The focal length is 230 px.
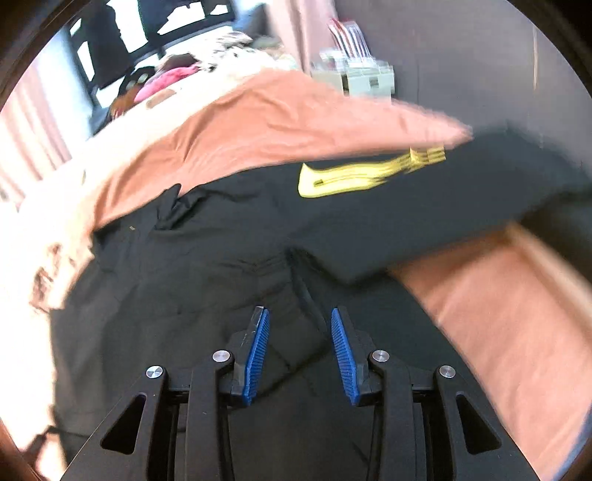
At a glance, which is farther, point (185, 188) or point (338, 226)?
point (185, 188)

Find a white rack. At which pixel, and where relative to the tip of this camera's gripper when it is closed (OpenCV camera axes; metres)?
(355,74), offset (0.306, -1.015, 0.799)

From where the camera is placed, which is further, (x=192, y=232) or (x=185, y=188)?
(x=185, y=188)

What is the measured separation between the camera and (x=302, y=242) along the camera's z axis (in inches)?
7.98

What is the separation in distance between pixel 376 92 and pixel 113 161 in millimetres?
1357

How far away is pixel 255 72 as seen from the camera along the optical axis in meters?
0.582

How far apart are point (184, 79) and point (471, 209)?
1.537m

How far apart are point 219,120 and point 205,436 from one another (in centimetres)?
59.8

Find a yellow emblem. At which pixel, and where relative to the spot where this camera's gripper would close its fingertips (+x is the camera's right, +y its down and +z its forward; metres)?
[355, 174], offset (0.069, -0.137, 0.137)

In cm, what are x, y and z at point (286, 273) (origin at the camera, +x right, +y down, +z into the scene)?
(-1.1, 1.7, 20.6)

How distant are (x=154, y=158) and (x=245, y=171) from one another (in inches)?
12.42

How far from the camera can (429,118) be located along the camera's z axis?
1.198 feet

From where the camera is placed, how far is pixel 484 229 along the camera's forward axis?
130mm

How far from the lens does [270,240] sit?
0.775 ft

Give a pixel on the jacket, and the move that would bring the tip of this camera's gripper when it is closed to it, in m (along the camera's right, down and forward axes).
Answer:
[222, 259], offset (-0.083, -0.032, 0.108)

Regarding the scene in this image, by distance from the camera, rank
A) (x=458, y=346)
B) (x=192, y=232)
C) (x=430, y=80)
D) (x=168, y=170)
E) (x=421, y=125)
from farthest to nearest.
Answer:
(x=430, y=80) > (x=168, y=170) > (x=421, y=125) > (x=192, y=232) > (x=458, y=346)

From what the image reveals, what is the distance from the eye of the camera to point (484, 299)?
0.473 feet

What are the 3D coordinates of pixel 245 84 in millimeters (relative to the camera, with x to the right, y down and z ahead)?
(-148, -481, 504)

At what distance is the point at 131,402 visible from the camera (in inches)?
1.77

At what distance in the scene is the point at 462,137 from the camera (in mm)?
308
